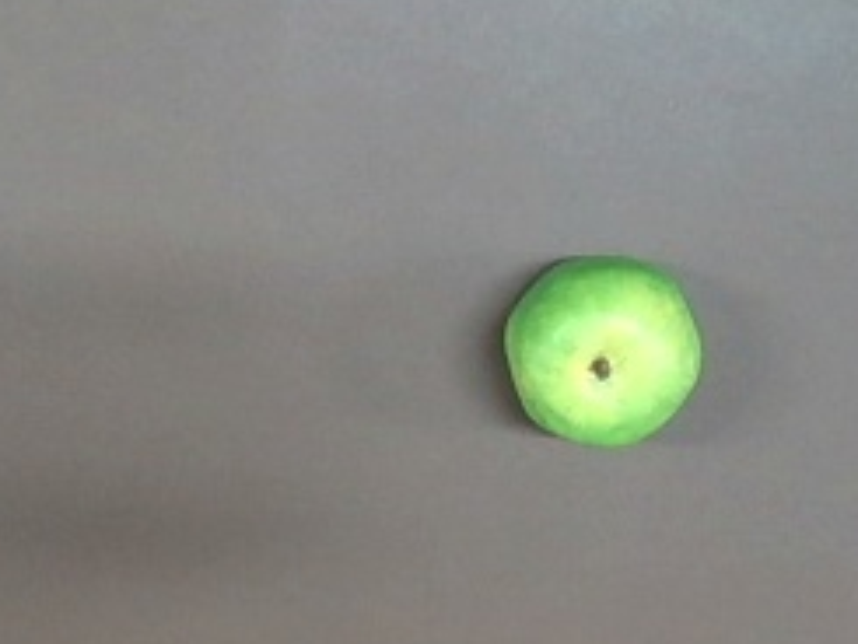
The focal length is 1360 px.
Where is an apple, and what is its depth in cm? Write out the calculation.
Pixel: (604, 341)
Edges: (506, 351), (702, 351)
Apparent size = 702 - 506 = 196 px
Physical size: about 7.8 cm
Distance from the camera = focal length * physical size / apparent size = 1360 * 7.8 / 196 = 54.1 cm
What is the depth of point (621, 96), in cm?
56.4
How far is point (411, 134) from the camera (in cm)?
57.2
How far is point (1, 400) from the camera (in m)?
0.613
